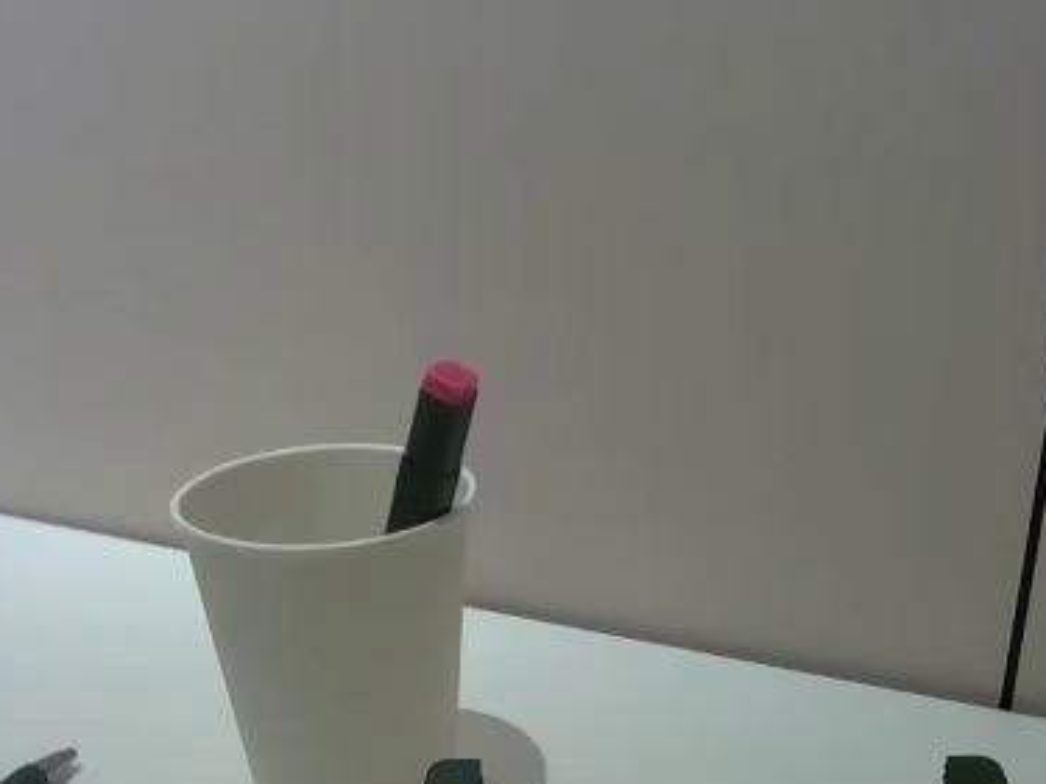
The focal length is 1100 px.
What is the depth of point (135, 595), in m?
0.52
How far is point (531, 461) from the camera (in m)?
0.47
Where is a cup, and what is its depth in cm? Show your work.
Pixel: (333, 612)
Edges: (216, 650), (458, 650)
Size in pixels = 458 - 216 = 242 px
Physical size: about 6.9 cm
Depth = focal length * physical size / size in pixels = 1100 * 6.9 / 242 = 31.4 cm
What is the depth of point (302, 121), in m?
0.45
